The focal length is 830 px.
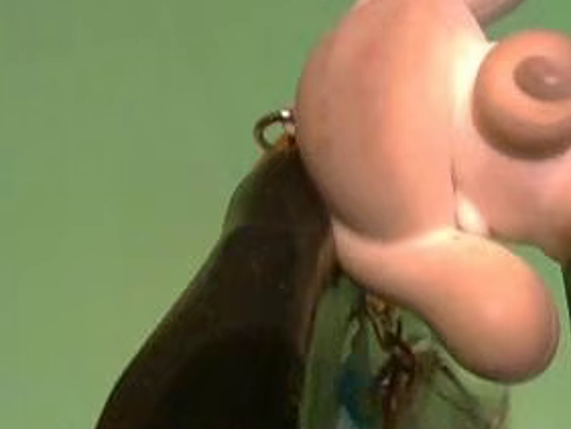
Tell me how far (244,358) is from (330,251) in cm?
1.5

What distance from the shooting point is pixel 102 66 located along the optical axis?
0.948ft

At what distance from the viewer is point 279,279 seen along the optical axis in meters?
0.07

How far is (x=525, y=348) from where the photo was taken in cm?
7.3

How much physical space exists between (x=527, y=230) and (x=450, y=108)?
0.01m

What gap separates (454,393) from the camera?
195mm

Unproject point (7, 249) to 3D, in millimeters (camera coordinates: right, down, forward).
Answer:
(-78, 9, 245)

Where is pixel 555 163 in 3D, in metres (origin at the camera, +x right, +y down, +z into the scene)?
(0.025, -0.005, 0.073)

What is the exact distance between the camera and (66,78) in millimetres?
288

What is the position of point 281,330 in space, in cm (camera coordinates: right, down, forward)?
(0.0, 0.9, 6.5)

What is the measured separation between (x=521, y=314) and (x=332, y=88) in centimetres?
2.7

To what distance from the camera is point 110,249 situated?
0.24m

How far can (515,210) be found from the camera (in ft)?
0.24

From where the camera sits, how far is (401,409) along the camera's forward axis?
0.19 metres

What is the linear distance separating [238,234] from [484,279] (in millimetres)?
22

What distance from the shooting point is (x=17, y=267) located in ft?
0.79
